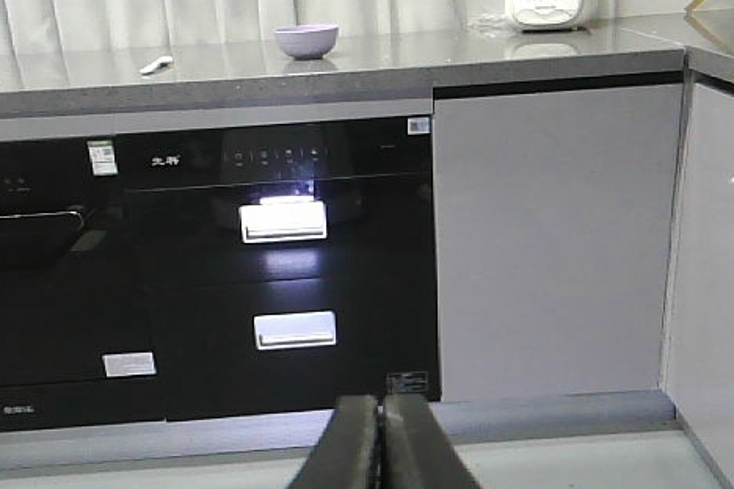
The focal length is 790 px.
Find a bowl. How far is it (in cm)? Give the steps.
Pixel: (305, 41)
Endpoints: (278, 41), (334, 41)
Span in pixels = 334 - 278 = 56 px
Real span: about 11.0 cm
Distance from the camera = focal length * real span / span in pixels = 790 * 11.0 / 56 = 155.2 cm
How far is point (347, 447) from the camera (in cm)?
10.0
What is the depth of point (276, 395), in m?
1.670
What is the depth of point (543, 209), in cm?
151.8
